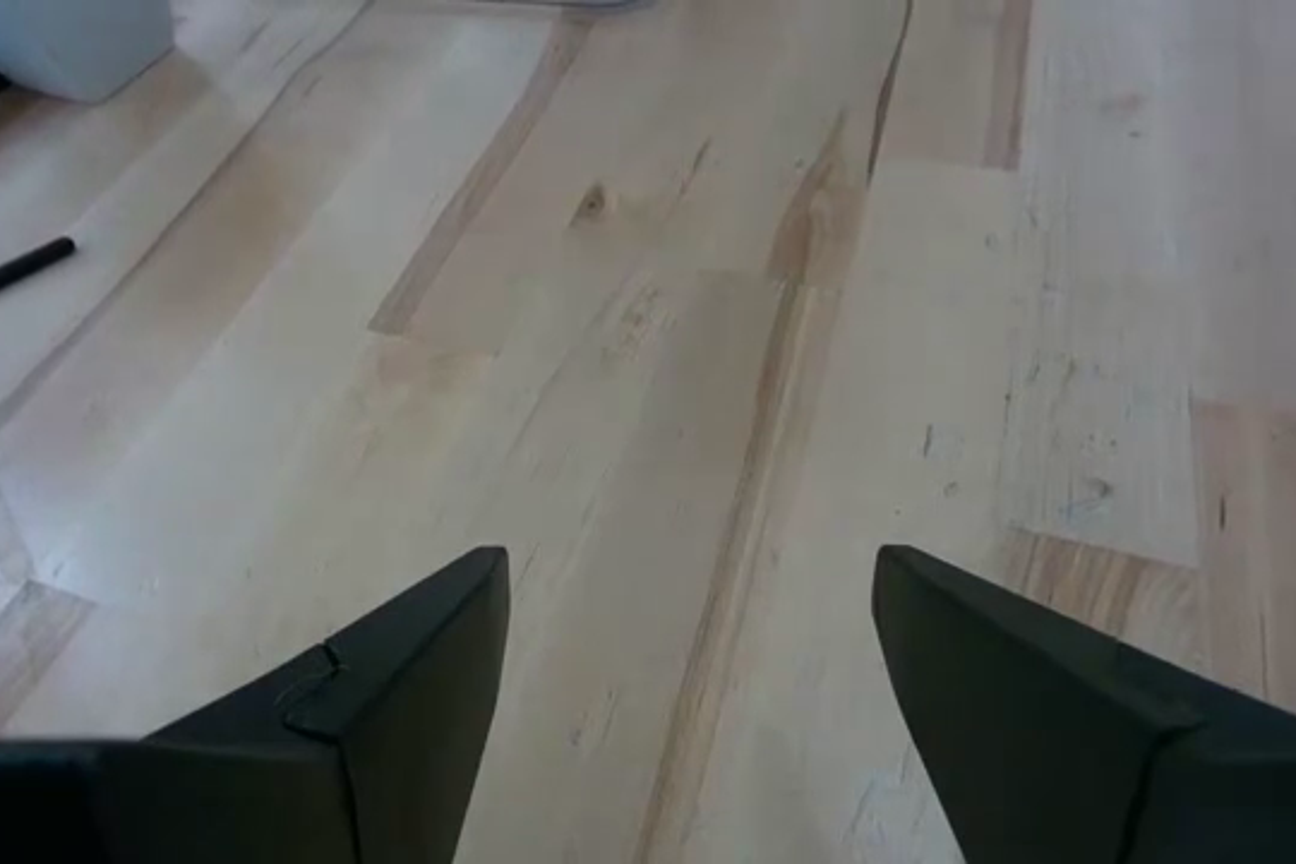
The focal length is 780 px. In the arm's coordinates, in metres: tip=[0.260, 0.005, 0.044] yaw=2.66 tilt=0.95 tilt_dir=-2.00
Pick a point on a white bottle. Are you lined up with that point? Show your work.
White bottle: pixel (73, 46)
Going straight down, the gripper lands at: (700, 698)
Offset right in the picture ≈ -0.231 m
Offset up in the picture ≈ 0.253 m
Picture right, in the arm's axes = (cos(yaw), sin(yaw)) = (cos(2.66), sin(2.66)) = (-0.886, 0.463)
Picture up, in the arm's axes = (-sin(yaw), cos(yaw)) = (-0.463, -0.886)
Move = offset right × picture right + offset up × picture up = -0.231 × (-0.886, 0.463) + 0.253 × (-0.463, -0.886) = (0.088, -0.331) m
New position = tip + move = (0.260, 0.005) + (0.088, -0.331) = (0.348, -0.326) m
Length of the move = √(0.088² + (-0.331)²) = 0.342 m
Lined up (within 0.02 m)? 0.342 ≥ 0.02, so no
